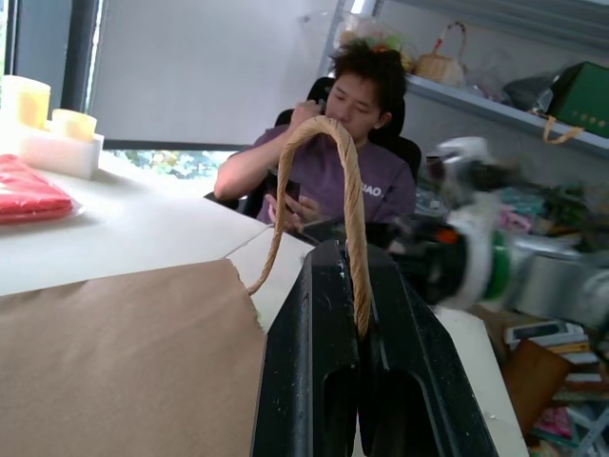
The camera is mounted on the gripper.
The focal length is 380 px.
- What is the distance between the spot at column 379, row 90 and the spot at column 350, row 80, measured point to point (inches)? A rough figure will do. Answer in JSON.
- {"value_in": 3}
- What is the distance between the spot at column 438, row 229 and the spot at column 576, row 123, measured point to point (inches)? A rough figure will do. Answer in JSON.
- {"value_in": 48}
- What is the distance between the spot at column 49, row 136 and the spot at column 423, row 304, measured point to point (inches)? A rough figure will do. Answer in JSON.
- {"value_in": 26}
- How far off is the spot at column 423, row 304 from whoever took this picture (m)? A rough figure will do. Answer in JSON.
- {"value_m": 0.07}
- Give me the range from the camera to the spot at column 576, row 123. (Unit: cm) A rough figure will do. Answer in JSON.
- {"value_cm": 118}
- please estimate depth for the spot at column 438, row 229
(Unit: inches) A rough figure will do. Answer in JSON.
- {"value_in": 11}
